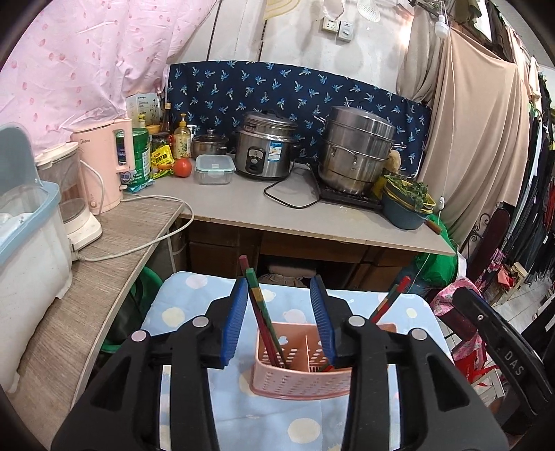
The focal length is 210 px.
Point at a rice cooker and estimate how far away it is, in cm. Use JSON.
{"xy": [265, 145], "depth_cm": 77.2}
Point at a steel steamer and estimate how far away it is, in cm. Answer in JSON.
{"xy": [357, 149], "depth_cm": 70.0}
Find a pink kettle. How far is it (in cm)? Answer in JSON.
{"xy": [104, 167], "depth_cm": 41.3}
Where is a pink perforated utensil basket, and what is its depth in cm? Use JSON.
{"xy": [298, 379], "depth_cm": 19.6}
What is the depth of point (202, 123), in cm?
101.0
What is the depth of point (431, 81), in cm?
74.8
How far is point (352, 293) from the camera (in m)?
0.476
